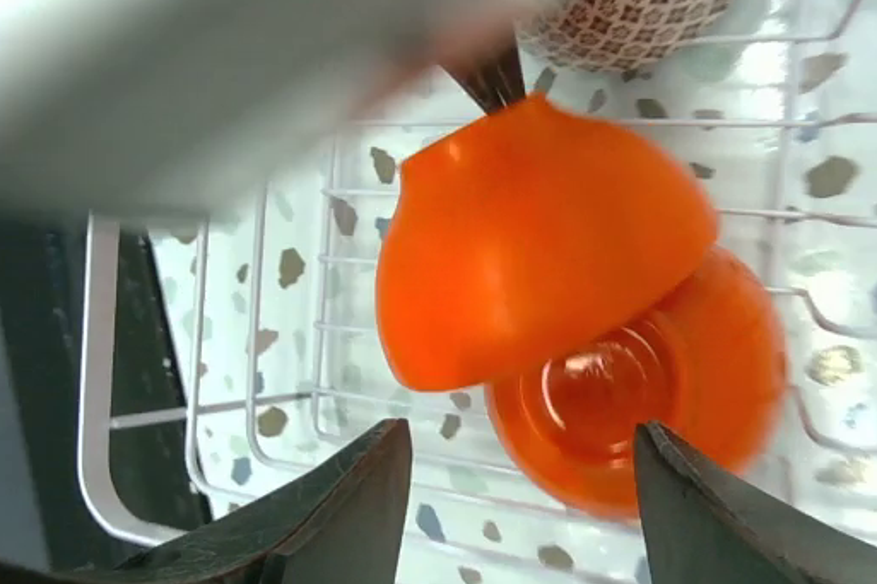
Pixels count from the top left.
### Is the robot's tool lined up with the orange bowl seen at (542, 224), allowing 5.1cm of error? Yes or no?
Yes.

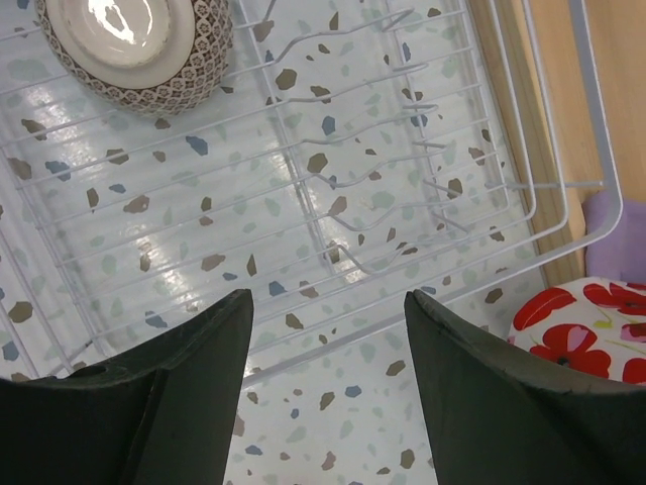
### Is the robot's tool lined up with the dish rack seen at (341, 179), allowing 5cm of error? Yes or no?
No.

